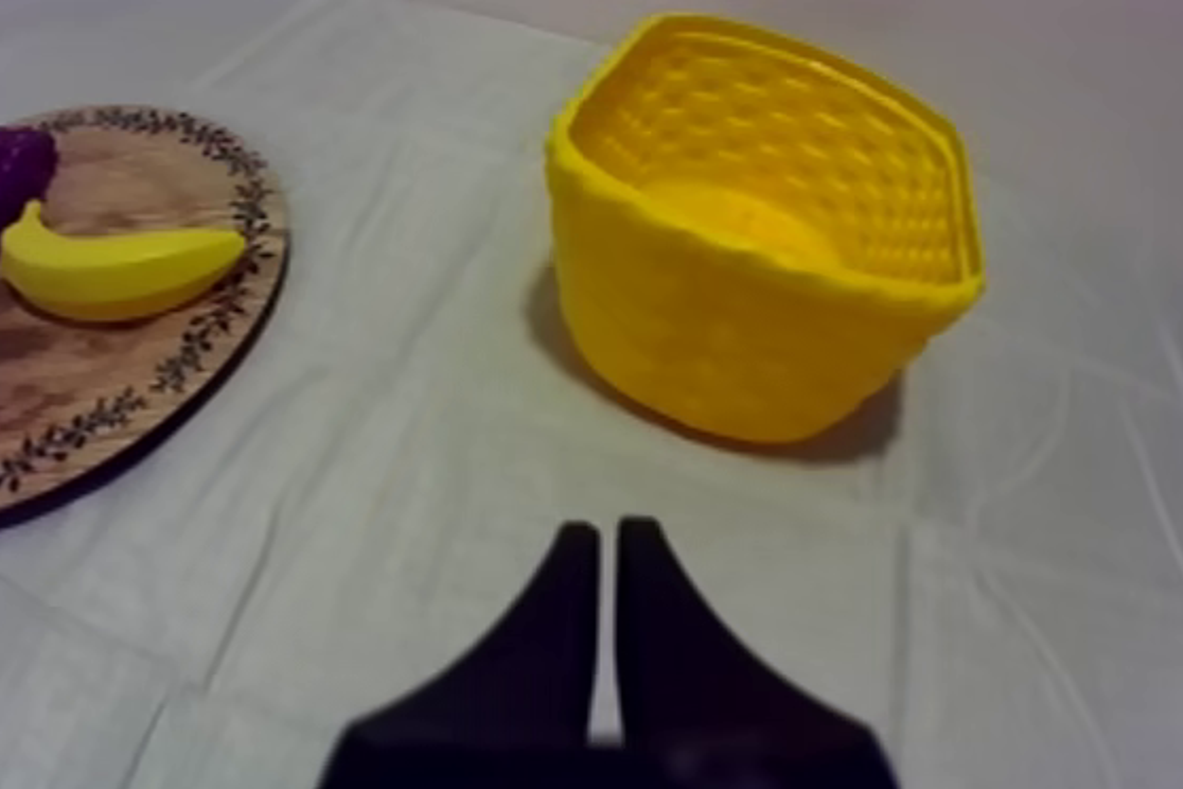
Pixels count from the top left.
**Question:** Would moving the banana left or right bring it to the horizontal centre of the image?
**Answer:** right

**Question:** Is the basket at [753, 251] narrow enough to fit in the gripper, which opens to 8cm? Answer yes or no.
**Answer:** no

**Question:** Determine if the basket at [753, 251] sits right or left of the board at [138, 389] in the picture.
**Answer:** right

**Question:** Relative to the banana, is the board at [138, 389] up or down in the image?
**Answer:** down

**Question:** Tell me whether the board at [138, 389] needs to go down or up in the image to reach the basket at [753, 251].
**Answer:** up

